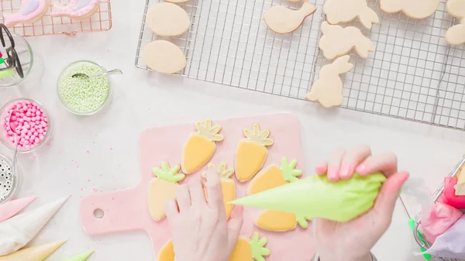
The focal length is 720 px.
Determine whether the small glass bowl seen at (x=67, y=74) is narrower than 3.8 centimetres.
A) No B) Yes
A) No
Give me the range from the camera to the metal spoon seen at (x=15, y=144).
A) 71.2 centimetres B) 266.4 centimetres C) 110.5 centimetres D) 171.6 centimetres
C) 110.5 centimetres
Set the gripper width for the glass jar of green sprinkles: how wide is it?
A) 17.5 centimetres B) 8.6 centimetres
B) 8.6 centimetres
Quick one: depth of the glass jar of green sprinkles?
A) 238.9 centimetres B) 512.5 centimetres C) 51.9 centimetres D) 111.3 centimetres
D) 111.3 centimetres
